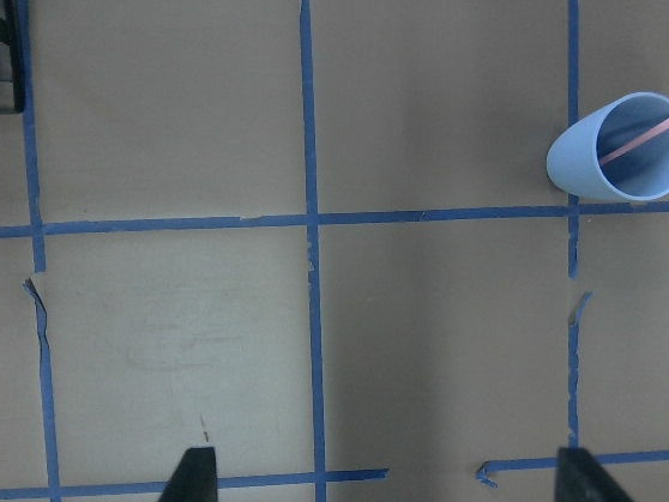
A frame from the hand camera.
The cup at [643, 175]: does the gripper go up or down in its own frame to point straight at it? up
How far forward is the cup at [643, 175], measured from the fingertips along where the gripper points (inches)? 12.1
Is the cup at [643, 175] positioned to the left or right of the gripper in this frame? right
